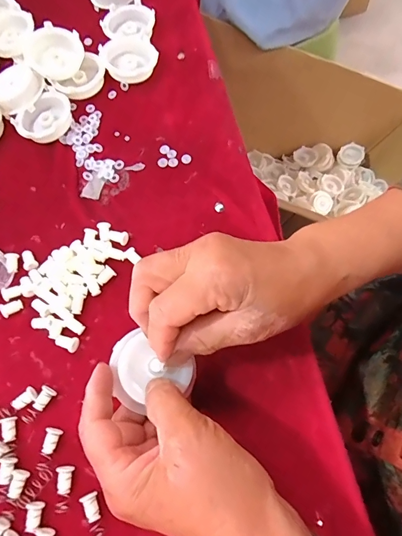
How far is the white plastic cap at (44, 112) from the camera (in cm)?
37.2
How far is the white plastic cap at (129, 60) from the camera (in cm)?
40.2
